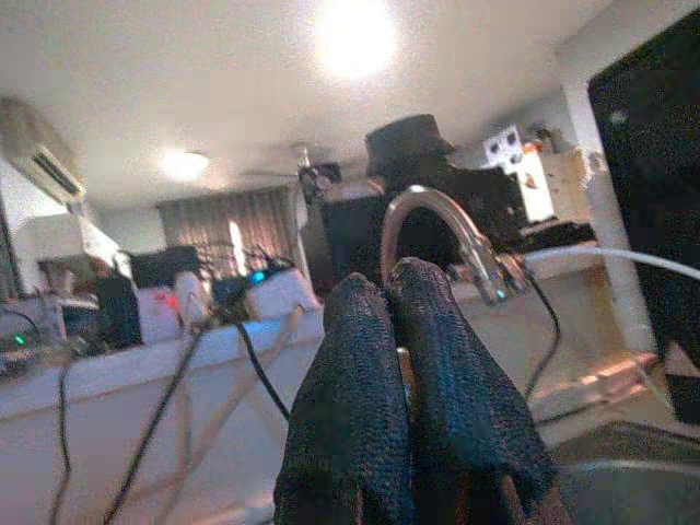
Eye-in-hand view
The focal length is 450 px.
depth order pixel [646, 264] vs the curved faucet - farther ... Pixel [646, 264].
